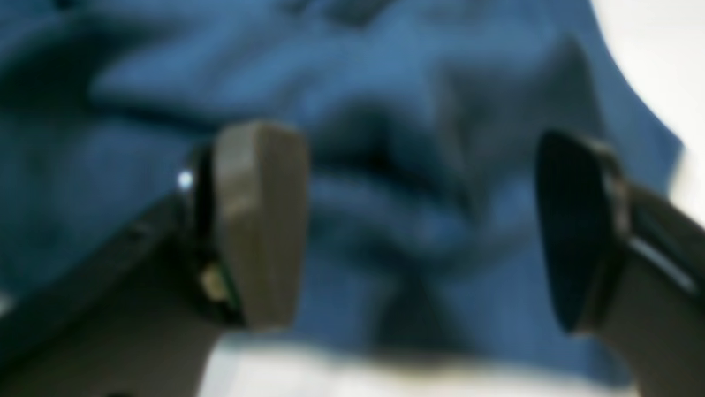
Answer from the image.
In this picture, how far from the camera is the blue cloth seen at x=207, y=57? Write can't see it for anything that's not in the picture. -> 157 millimetres or so.
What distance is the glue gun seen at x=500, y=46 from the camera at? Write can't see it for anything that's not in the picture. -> can't see it
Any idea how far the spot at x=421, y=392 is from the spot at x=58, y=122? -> Around 139 millimetres, point to point.
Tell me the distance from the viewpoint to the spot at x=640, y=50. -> Depth: 176 millimetres.
